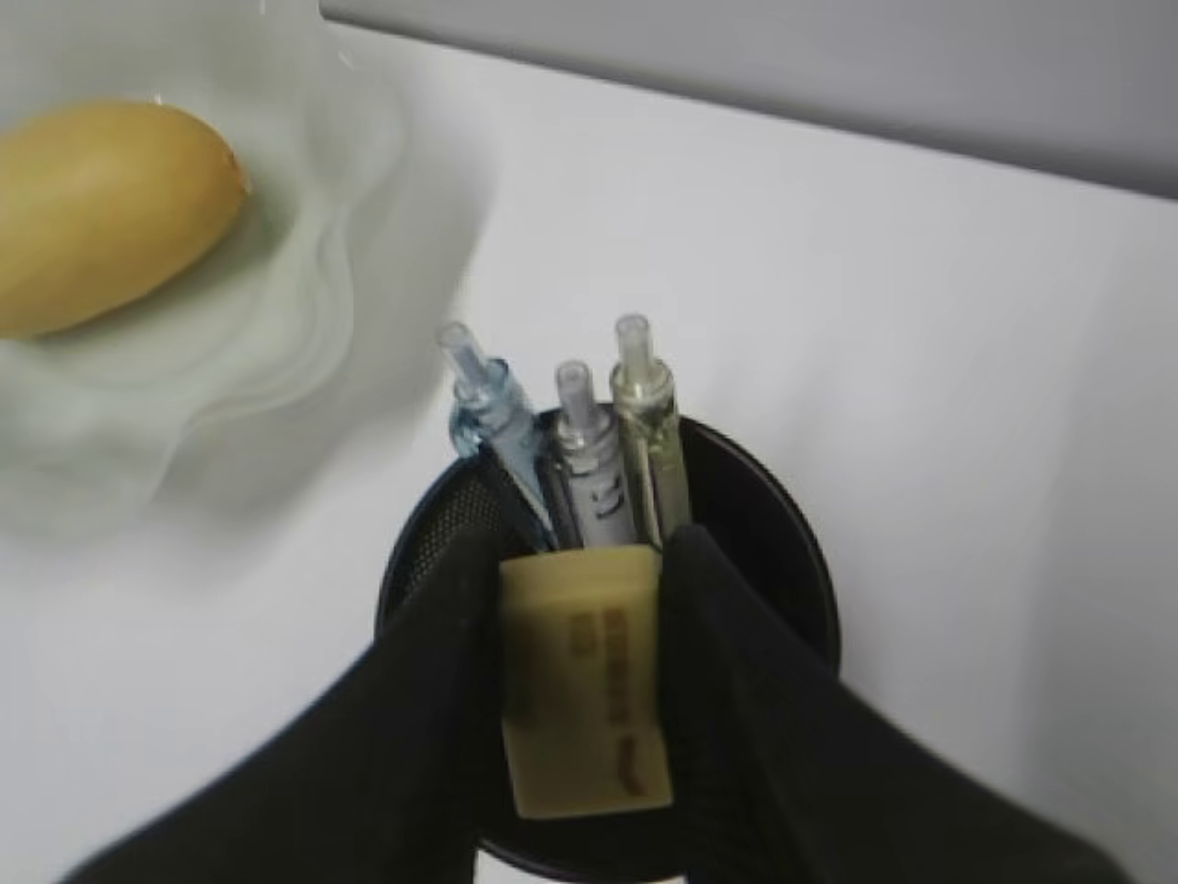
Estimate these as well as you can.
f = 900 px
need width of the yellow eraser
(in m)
0.018 m

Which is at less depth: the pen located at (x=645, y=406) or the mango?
the pen

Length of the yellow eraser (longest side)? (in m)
0.032 m

